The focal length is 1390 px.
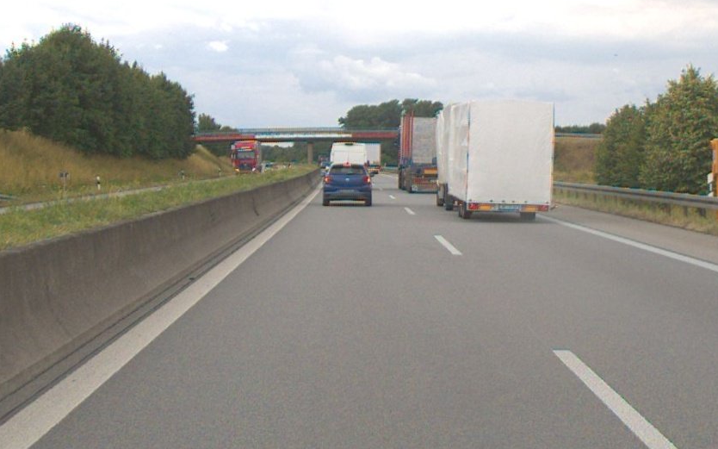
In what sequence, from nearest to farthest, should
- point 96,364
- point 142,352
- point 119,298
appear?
point 96,364, point 142,352, point 119,298

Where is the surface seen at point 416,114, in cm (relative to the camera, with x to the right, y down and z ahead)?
(283, -517, 6839)

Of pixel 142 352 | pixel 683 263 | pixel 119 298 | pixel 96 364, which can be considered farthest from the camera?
pixel 683 263

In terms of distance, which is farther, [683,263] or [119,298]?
[683,263]

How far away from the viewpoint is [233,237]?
25.5 meters

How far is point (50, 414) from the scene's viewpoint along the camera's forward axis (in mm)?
8514

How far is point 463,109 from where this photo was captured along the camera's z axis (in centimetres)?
3787

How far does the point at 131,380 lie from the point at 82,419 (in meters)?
1.38

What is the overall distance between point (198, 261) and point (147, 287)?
14.3 feet

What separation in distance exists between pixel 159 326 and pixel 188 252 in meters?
6.64

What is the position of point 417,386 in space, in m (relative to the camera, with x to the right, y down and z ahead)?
(0.40, 1.06, 9.63)

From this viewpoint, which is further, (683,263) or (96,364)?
(683,263)

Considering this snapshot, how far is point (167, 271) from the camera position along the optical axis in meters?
16.7

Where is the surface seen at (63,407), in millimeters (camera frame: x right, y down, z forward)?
(-1832, 1074, 8743)

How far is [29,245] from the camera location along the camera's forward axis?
1138 cm

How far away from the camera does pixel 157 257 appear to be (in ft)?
55.1

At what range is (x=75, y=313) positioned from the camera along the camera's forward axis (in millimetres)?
11572

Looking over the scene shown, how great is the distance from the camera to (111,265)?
1388cm

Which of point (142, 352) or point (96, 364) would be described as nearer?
point (96, 364)

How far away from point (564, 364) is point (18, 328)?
4052 millimetres

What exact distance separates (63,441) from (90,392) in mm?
1599

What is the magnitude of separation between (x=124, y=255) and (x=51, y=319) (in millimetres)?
3847

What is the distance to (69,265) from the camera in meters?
11.9
